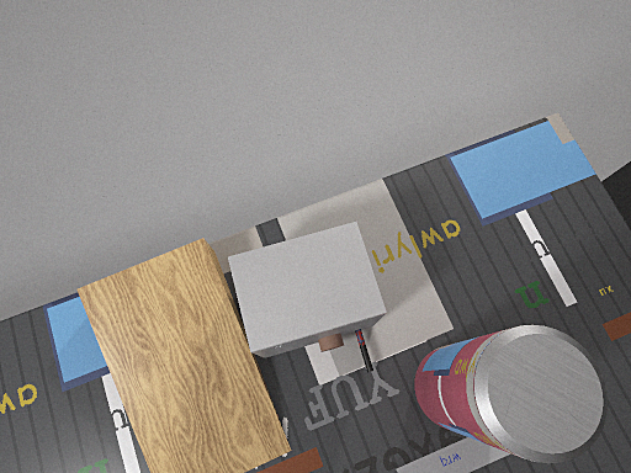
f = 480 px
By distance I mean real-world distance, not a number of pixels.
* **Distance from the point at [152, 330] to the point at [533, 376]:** 22.2 centimetres
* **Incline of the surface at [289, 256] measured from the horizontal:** 0°
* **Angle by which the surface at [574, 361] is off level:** 0°
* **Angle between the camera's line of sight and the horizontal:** 73°
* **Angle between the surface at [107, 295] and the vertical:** 76°
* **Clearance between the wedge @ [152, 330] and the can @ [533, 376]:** 8.7 centimetres
